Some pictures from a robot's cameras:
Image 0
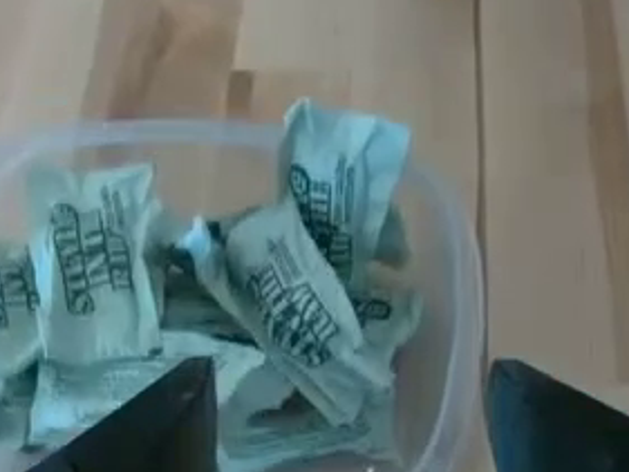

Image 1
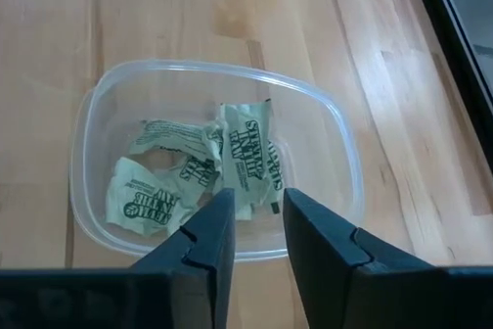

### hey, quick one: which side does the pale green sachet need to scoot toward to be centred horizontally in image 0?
Right

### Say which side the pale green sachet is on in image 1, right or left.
Left

